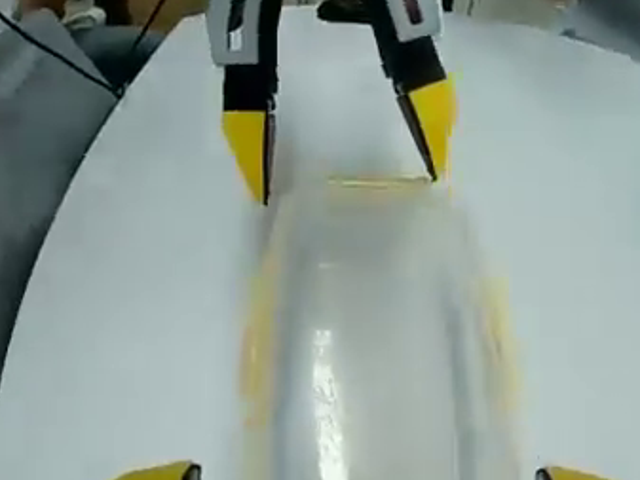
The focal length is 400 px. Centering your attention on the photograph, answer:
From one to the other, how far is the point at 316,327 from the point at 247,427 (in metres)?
0.075

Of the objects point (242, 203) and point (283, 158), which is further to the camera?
point (283, 158)

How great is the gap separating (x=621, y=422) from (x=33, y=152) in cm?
56.8

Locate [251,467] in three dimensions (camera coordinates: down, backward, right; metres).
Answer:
(0.122, -0.189, -0.040)

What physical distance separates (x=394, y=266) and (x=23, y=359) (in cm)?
28.4

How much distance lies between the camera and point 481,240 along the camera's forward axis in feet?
0.928

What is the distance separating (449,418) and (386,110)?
11.76 inches

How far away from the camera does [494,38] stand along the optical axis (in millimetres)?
548

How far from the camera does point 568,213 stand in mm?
301

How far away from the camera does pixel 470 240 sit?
0.283 meters

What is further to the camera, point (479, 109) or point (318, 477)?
point (479, 109)

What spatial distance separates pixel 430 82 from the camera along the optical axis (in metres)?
0.171

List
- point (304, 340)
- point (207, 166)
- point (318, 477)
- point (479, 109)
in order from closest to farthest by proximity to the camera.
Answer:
point (318, 477)
point (304, 340)
point (207, 166)
point (479, 109)

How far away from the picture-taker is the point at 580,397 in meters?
0.201

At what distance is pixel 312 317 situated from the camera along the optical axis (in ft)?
0.810

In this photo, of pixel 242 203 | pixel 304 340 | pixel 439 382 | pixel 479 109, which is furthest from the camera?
pixel 479 109

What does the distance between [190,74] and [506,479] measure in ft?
1.702

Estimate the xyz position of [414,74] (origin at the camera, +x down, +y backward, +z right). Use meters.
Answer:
(-0.078, -0.171, 0.042)

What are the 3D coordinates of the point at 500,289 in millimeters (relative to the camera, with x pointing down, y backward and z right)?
(33, -255, 124)

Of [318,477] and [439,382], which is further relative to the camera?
[439,382]

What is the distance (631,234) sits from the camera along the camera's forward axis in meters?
0.286

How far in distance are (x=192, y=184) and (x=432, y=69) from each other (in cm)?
22.6

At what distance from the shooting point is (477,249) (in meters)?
0.277
